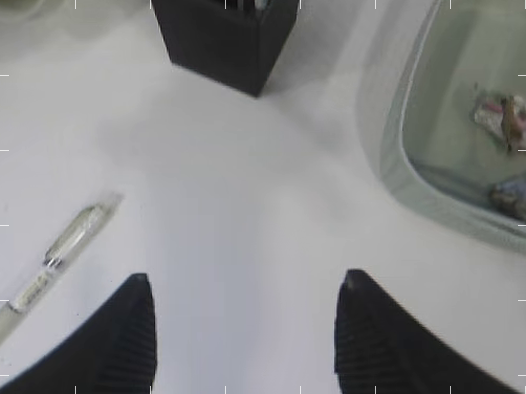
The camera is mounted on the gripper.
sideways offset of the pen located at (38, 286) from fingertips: Left by 12.8 centimeters
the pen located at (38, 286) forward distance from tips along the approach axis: 17.7 centimeters
